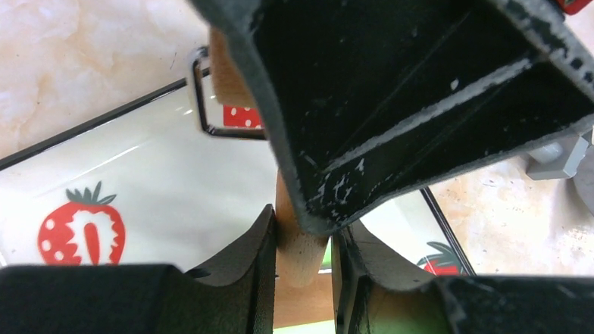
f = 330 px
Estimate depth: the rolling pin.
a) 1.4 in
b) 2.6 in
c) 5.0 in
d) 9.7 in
c) 5.0 in
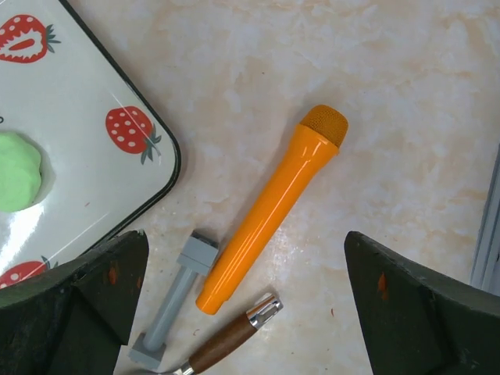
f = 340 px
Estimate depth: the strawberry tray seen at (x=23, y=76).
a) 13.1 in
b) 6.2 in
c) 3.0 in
a) 13.1 in
